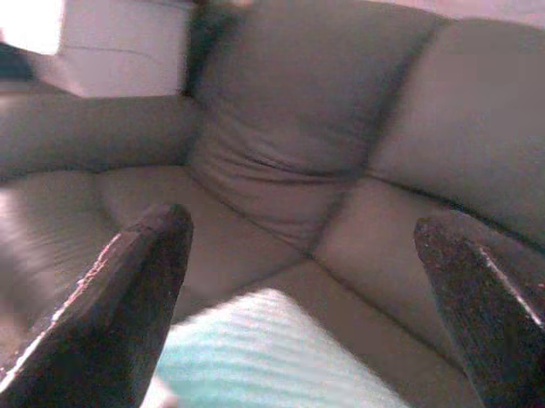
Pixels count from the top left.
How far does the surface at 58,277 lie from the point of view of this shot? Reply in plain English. From where the picture was taken, the surface at 58,277 is about 0.604 meters away.
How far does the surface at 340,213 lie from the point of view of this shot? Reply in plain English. From where the picture was taken, the surface at 340,213 is about 0.823 meters away.
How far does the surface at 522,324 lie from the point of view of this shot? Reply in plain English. From where the picture was taken, the surface at 522,324 is about 0.061 meters away.
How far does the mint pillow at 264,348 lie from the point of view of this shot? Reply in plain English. From where the picture was taken, the mint pillow at 264,348 is about 0.449 meters away.
